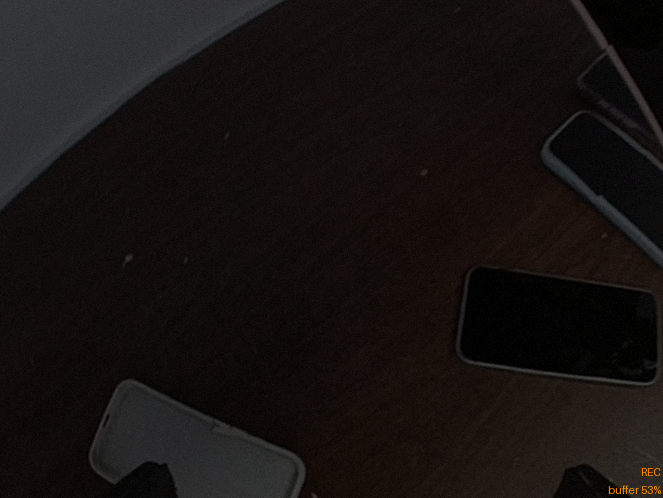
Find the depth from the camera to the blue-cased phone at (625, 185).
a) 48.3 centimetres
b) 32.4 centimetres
b
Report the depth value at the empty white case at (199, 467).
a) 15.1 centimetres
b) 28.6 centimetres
b
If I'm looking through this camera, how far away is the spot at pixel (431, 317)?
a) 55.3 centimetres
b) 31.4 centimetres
b
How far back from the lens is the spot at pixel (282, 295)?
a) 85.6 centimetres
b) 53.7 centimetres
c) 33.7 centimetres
c
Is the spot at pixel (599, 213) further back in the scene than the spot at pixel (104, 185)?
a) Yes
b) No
b
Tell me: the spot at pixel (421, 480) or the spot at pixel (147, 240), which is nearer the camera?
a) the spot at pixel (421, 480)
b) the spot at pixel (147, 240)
a
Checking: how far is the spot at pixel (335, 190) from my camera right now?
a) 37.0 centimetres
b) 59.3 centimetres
a
